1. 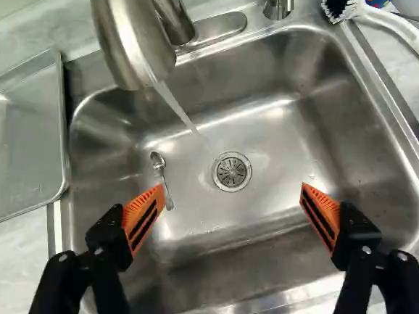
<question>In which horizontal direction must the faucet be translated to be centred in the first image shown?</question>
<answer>right</answer>
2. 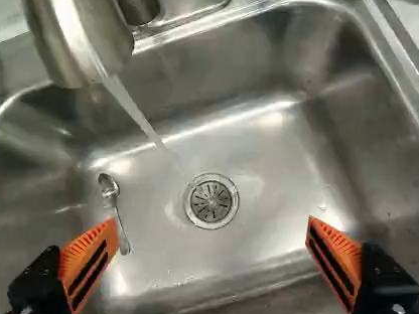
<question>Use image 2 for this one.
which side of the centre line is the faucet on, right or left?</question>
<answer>left</answer>
